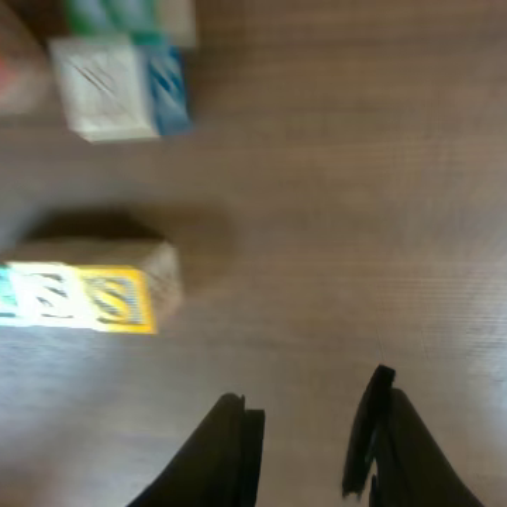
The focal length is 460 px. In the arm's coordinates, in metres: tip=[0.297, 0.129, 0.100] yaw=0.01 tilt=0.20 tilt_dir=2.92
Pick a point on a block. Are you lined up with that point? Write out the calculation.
Block: at (119, 76)
Spot straight below the gripper: (335, 235)
Error right in the image ≈ -0.077 m
Error up in the image ≈ 0.065 m
Image right, in the arm's axes = (cos(yaw), sin(yaw)) = (cos(0.01), sin(0.01)) = (1.000, 0.010)
Image up, in the arm's axes = (-sin(yaw), cos(yaw)) = (-0.010, 1.000)
Move = error right × image right + error up × image up = -0.077 × (1.000, 0.010) + 0.065 × (-0.010, 1.000) = (-0.078, 0.064) m
Target = tip + move = (0.297, 0.129) + (-0.078, 0.064) = (0.219, 0.193) m
Distance to move = √((-0.078)² + 0.064²) = 0.101 m
Lined up (within 0.02 m)? 0.101 ≥ 0.02, so no
